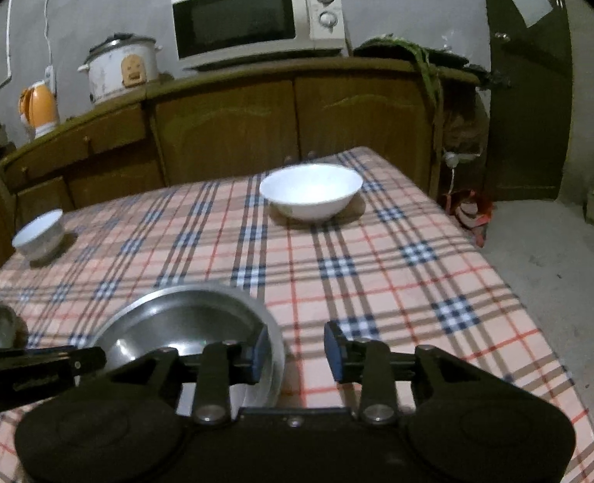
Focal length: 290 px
depth of point (493, 149)
Use cm. Return JSON.
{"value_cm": 121}
From where this photo was taken, how far away is point (302, 344) (cm)? Return JSON.
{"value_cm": 23}
I'm trying to figure out how much farther back point (242, 126) is than point (123, 208). Any idea (cm)? Return JSON.
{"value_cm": 14}
How far back from the lens is the microwave near (254, 23) (cm)? Return JSON.
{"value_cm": 60}
Tell me the distance between the microwave near (254, 23) and point (493, 149). Use cm. Return JSON.
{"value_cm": 130}
Between point (162, 293) and point (487, 264), which is at greater depth? Return JSON.
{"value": "point (487, 264)"}
how far apart point (123, 208) and point (151, 276)
Use cm. Return JSON.
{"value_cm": 30}
